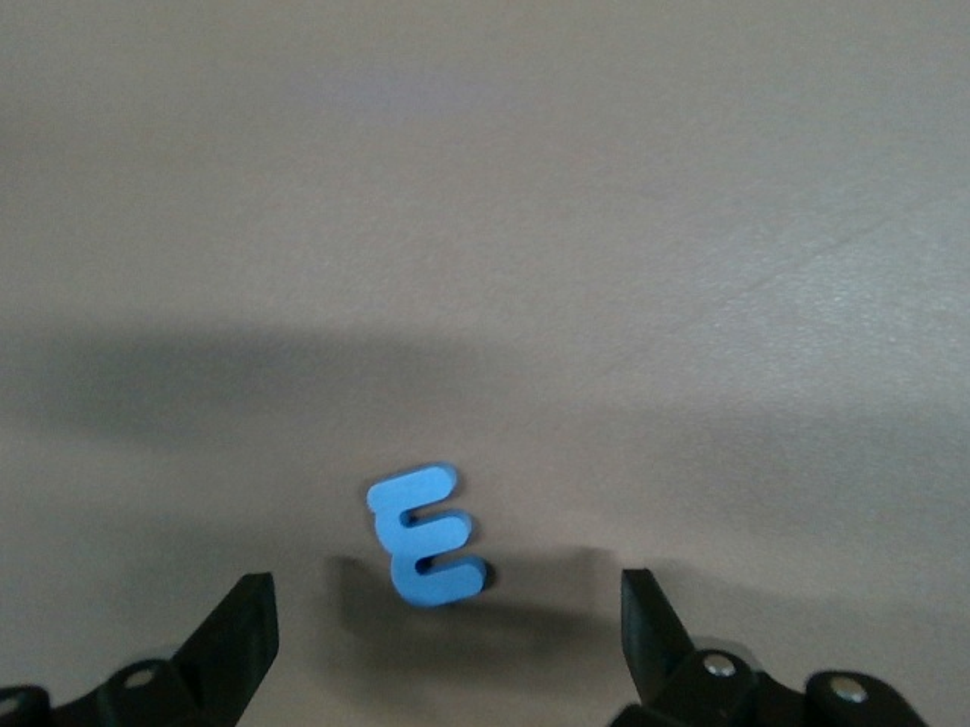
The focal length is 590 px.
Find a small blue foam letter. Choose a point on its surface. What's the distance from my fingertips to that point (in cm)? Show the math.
Where the fingertips would meet: at (450, 579), depth ≈ 16.4 cm
Small blue foam letter: at (413, 538), depth ≈ 16.3 cm
Ahead = object depth - fingertip depth = 16.3 - 16.4 = -0.1 cm
Right of the fingertips ≈ -1.0 cm
Down from the fingertips ≈ -1.2 cm
Distance = sqrt(ahead^2 + right^2 + down^2) = sqrt((-0.1)^2 + (-1.0)^2 + (-1.2)^2) = 1.6 cm
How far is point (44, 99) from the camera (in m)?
0.179
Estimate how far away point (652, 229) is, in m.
0.160
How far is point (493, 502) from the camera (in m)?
0.167
